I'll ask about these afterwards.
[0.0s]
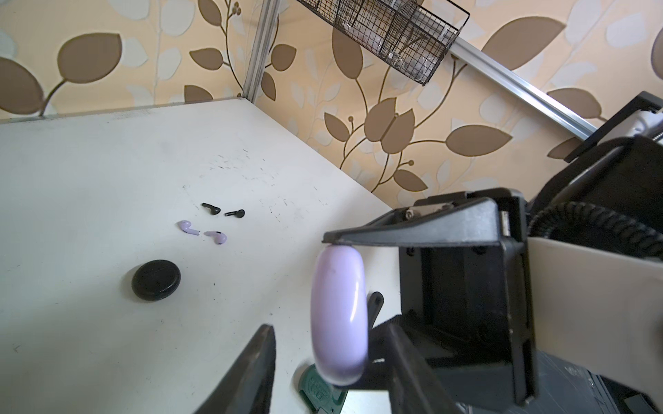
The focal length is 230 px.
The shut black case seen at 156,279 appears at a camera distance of 28 centimetres.
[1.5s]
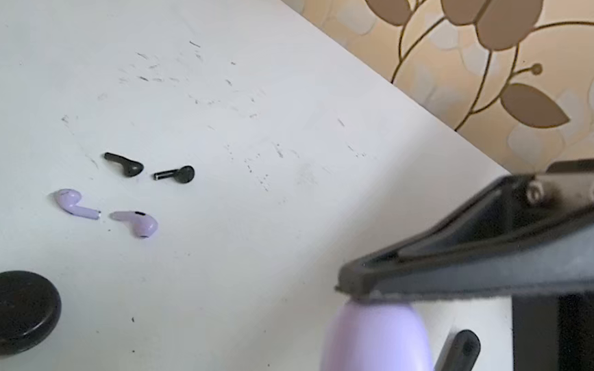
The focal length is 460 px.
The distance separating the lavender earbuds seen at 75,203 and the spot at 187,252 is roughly 9 centimetres.
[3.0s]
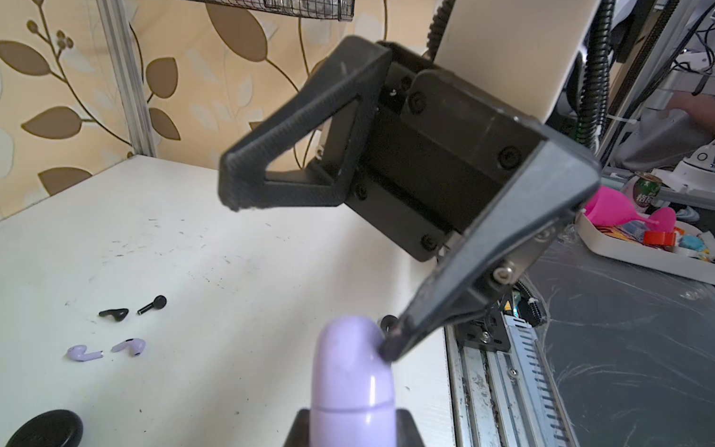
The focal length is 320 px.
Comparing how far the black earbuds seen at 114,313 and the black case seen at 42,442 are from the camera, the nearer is the black case.
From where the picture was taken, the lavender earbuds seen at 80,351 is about 33 centimetres away.
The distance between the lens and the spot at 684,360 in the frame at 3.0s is 44 centimetres.
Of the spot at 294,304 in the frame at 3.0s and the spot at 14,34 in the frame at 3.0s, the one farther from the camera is the spot at 14,34 in the frame at 3.0s.
